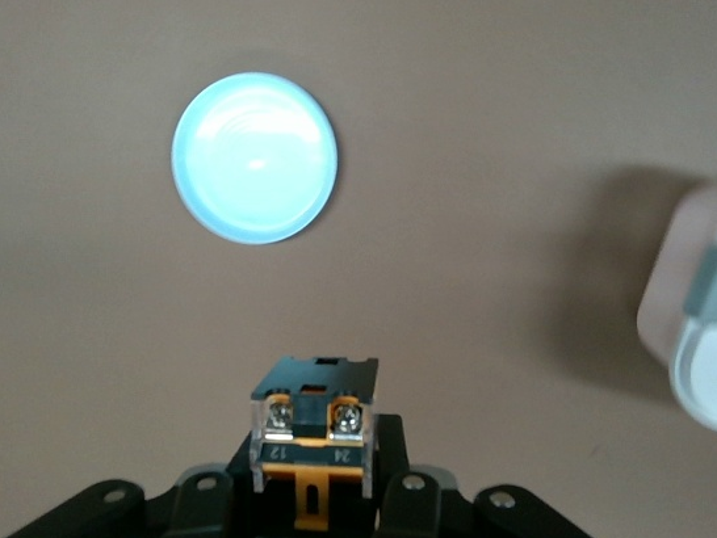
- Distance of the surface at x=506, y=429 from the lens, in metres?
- It's about 0.620 m away.
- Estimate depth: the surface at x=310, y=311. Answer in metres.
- Close to 0.613 m.
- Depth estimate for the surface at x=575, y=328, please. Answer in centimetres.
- Approximately 58.7 cm.
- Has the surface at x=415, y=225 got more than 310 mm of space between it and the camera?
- yes
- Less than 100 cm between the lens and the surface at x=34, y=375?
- yes
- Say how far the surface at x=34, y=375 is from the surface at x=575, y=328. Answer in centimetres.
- Looks like 68.7 cm.
